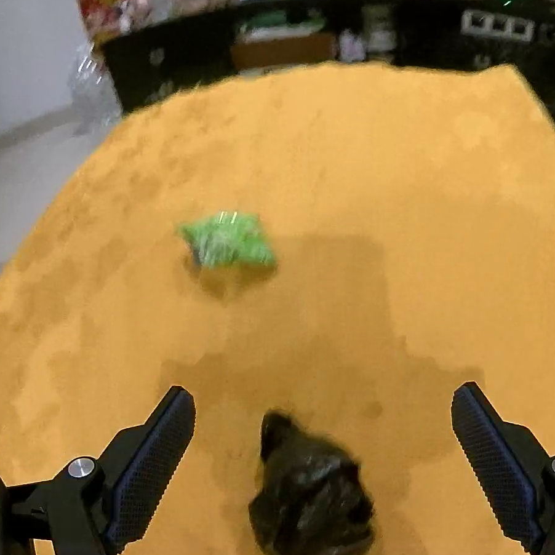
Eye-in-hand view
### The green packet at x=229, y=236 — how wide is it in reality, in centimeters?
Somewhere near 5.2 cm.

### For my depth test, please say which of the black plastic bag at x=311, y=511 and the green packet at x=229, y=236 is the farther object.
It's the green packet.

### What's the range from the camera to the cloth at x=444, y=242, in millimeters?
It's 241 mm away.

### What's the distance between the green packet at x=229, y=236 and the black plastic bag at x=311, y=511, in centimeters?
Looks like 17.7 cm.

